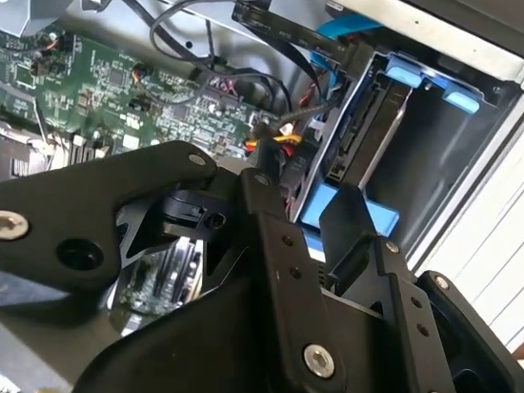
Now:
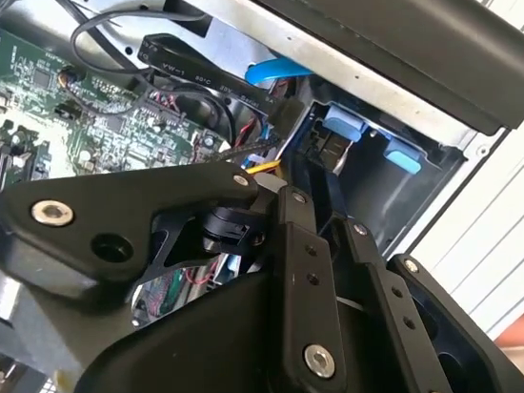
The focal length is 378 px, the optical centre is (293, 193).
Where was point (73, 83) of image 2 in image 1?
[143, 78]
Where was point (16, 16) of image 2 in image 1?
[93, 24]
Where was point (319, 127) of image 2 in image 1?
[381, 78]
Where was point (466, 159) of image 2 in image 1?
[523, 92]
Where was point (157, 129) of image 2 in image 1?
[219, 113]
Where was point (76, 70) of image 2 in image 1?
[145, 66]
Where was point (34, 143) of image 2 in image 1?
[112, 137]
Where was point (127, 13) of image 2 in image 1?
[198, 1]
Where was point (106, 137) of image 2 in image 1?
[172, 126]
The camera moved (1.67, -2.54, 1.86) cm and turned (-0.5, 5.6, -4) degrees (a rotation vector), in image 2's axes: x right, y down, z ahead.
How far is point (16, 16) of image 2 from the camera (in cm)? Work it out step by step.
Match in image 1: (93, 24)
Lens distortion: small
Without the rotation = (93, 24) rotated by (0.5, -5.6, 4) degrees = (56, -6)
Shift in x = 56 − 16 = 40 px
Pixels from centre = 56 − 293 = -237 px
Depth = (focal length × move right − pixels from centre × move ahead) ÷ shift = (378 × 1.67 − (-237) × 1.86) ÷ 40 = (631.26 − (-440.82)) ÷ 40 = 1072.08 ÷ 40 = 26.8 cm
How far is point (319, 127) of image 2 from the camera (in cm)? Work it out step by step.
Match in image 1: (381, 78)
Lens distortion: small
Without the rotation = (381, 78) rotated by (0.5, -5.6, 4) degrees = (351, 82)
Shift in y = 82 − 127 = -45 px
Pixels from centre = 82 − 193 = -111 px
Depth = (focal length × move down − pixels from centre × move ahead) ÷ shift = (378 × (-2.54) − (-111) × 1.86) ÷ (-45) = (-960.12 − (-206.46)) ÷ (-45) = -753.66 ÷ (-45) = 16.7 cm
